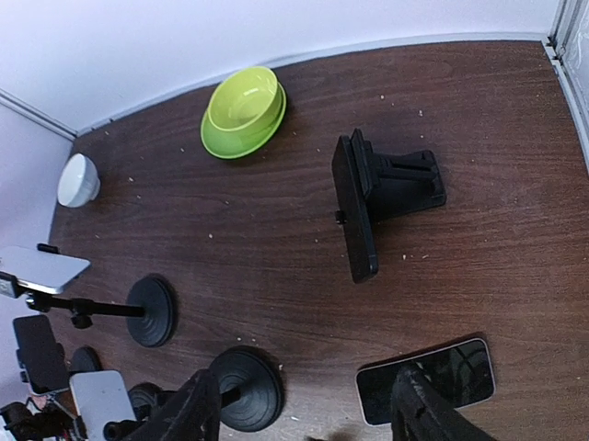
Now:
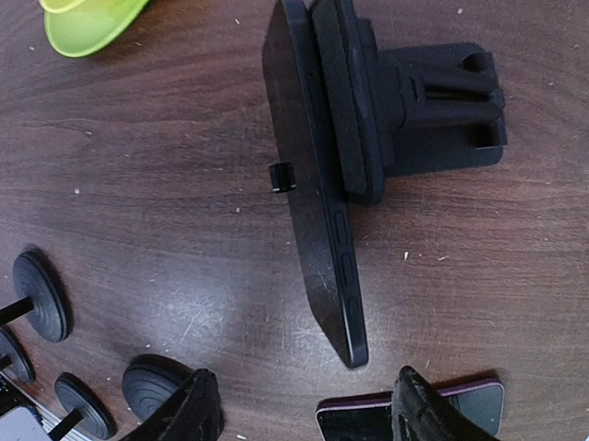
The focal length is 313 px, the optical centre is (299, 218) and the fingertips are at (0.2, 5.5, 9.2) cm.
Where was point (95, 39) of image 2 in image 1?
[237, 151]
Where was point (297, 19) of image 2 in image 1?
[346, 142]
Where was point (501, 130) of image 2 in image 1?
[437, 182]
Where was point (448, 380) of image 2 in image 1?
[445, 342]
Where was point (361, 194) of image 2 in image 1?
[367, 192]
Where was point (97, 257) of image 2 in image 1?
[215, 277]
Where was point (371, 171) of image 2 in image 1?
[369, 182]
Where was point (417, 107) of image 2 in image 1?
[387, 169]
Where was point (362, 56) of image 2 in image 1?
[365, 150]
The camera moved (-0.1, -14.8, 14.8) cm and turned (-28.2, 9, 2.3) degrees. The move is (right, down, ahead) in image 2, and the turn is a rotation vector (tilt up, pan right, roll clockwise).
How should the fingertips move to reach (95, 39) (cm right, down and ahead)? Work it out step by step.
In image 1: (237, 151)
Lens distortion: too large to triangulate
Estimated depth: about 17.4 cm
Right of the camera: about -15.5 cm
Down from the camera: about -13.7 cm
Offset = (right, down, depth) - fingertips = (-15.5, -13.7, 17.4) - (0.2, 5.5, 9.2) = (-15.7, -19.2, 8.2) cm
Between the fingers? no
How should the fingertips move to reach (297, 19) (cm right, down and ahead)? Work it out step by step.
In image 1: (346, 142)
Lens distortion: too large to triangulate
Estimated depth: about 8.8 cm
Right of the camera: about 0.0 cm
Down from the camera: about -6.5 cm
Offset = (right, down, depth) - fingertips = (0.0, -6.5, 8.8) - (0.2, 5.5, 9.2) = (-0.2, -12.0, -0.4) cm
Between the fingers? no
